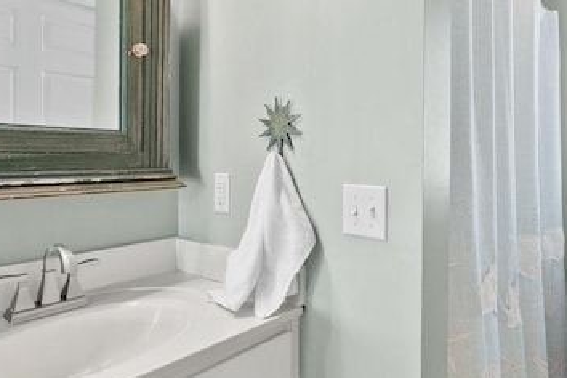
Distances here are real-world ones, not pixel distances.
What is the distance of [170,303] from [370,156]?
638 millimetres

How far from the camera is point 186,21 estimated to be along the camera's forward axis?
1.49 metres

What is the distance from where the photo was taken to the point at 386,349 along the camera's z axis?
1011 mm

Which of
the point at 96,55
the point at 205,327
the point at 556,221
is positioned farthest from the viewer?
the point at 556,221

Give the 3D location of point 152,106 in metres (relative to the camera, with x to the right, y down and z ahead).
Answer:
(-0.36, -0.24, 1.41)

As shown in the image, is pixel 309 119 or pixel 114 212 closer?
pixel 309 119

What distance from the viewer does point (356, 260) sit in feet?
3.47

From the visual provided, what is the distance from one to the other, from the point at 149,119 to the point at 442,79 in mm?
852

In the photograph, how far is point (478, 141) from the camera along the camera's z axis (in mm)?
1394

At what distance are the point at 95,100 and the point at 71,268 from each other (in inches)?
17.4

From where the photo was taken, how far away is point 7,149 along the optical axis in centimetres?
119

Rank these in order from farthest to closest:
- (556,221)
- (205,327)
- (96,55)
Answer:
(556,221) → (96,55) → (205,327)

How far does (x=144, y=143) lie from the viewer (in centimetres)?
140

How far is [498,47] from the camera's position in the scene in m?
1.52

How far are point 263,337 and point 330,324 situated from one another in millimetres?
162

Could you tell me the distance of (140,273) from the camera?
1.48 metres

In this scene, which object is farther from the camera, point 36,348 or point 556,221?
point 556,221

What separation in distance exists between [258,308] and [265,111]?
508mm

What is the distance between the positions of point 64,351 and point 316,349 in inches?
22.7

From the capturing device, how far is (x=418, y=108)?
2.99 feet

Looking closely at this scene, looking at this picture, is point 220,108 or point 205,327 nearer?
point 205,327

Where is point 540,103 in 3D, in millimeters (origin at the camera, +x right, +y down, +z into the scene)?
(1209, -403, 1962)

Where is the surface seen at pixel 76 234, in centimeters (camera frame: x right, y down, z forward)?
(-54, 12, 137)
